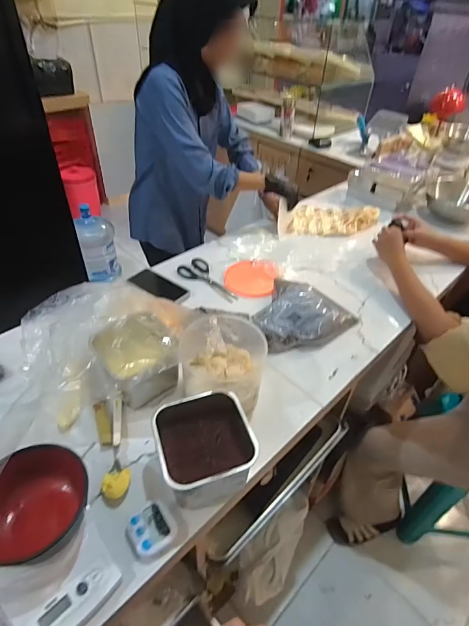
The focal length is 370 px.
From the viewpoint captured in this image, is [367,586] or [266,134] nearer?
[367,586]

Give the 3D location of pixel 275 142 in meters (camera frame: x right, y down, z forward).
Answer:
(0.227, -0.938, 2.003)

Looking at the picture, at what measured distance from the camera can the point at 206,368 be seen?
715mm

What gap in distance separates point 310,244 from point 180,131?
0.509 metres

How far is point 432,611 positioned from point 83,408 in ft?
4.155

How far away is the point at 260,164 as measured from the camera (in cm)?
212.7

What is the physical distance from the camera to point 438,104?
5.723ft

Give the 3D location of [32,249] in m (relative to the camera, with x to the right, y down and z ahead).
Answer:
(-0.849, -0.265, 1.531)

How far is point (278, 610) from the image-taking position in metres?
1.126

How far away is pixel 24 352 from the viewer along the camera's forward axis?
2.509 feet

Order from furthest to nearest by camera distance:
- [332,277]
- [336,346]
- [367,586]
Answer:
[367,586] > [332,277] > [336,346]

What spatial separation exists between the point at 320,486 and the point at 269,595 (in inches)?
13.09

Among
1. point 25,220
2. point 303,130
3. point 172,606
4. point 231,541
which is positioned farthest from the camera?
point 303,130

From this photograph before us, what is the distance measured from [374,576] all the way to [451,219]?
49.58 inches

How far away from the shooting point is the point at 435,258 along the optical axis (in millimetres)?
1109

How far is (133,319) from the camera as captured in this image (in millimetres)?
671

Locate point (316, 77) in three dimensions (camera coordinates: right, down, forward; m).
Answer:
(0.451, -1.290, 1.989)

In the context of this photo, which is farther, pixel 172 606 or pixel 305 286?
pixel 305 286

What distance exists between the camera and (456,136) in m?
1.612

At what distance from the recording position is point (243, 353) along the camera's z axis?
0.731 meters

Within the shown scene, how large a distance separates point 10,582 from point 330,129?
218.2 cm

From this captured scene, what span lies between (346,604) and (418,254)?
1.116 metres

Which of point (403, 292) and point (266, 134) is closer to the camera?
point (403, 292)
